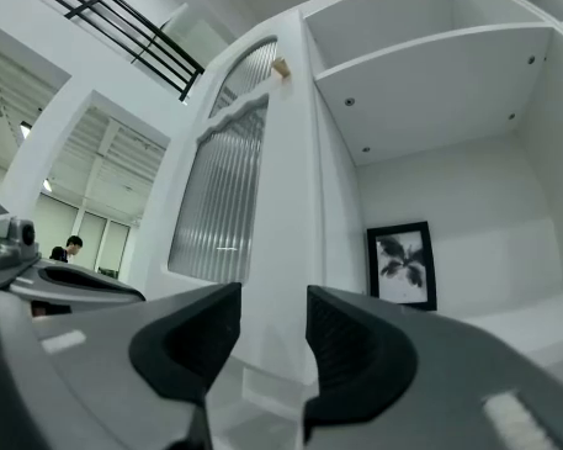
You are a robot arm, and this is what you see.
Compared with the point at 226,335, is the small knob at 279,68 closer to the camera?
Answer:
No
